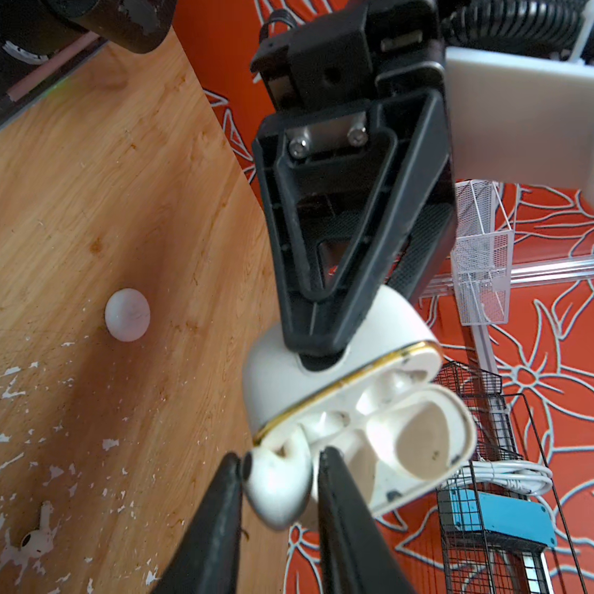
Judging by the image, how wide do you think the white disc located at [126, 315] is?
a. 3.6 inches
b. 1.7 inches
b
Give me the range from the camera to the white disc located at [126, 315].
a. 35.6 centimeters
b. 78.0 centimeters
a
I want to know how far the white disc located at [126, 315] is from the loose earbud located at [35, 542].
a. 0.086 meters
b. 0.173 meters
b
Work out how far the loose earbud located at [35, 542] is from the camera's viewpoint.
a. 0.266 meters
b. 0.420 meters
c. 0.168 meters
a
